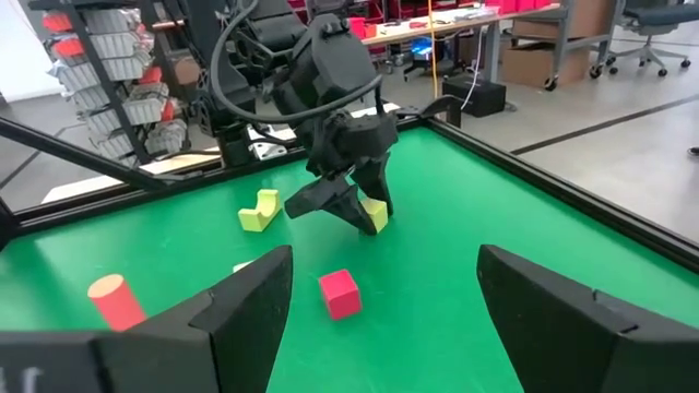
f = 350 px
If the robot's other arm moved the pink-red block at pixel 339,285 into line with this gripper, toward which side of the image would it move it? right
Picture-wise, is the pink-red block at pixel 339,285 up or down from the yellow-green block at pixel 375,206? down
